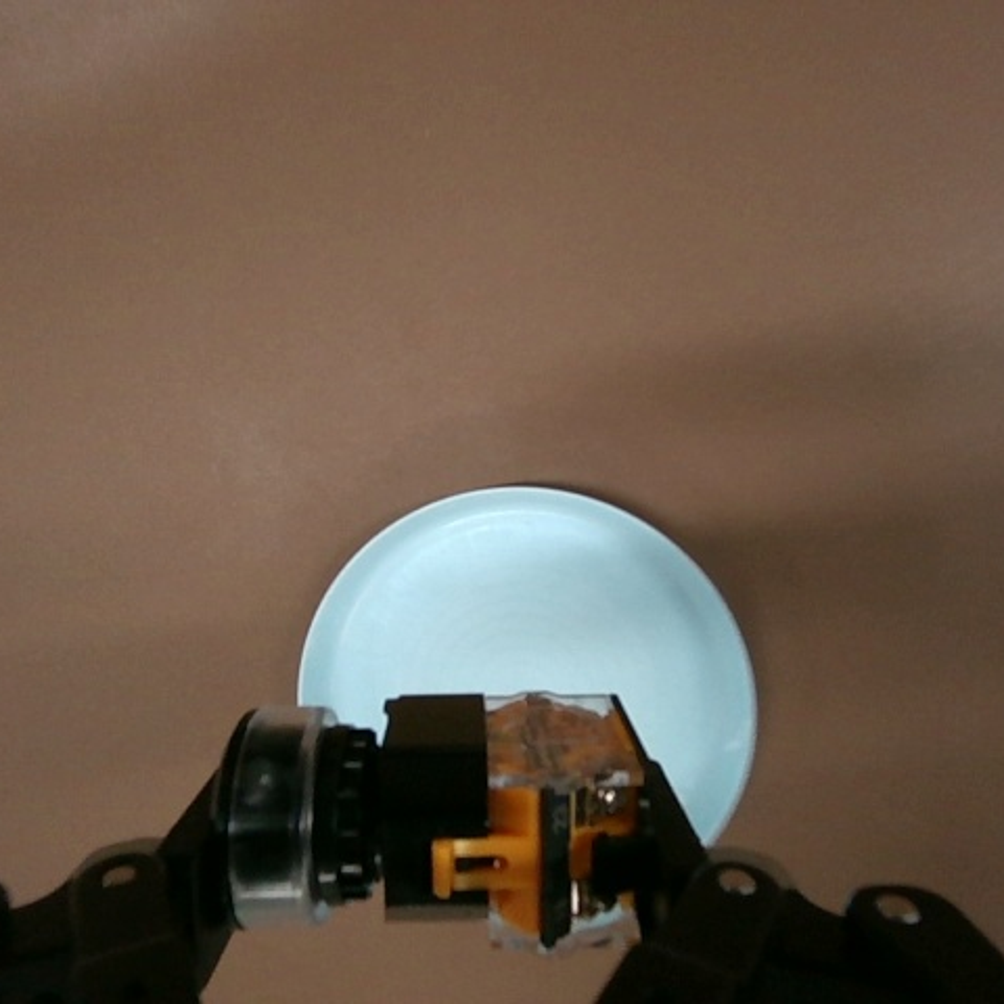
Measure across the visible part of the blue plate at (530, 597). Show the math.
True size ~ 17.3 cm
Edge pixels: (343, 567), (755, 707)
Size in pixels = sqrt((755 - 343)**2 + (707 - 567)**2) = 435 px
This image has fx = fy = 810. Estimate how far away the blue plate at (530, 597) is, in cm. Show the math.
Depth = focal length * true size / size in pixels = 810 * 17.3 / 435 = 32.2 cm
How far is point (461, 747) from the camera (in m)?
0.130
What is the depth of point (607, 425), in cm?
32.9
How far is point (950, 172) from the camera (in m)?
0.305
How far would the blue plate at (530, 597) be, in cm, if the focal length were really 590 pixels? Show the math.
Depth = focal length * true size / size in pixels = 590 * 17.3 / 435 = 23.5 cm
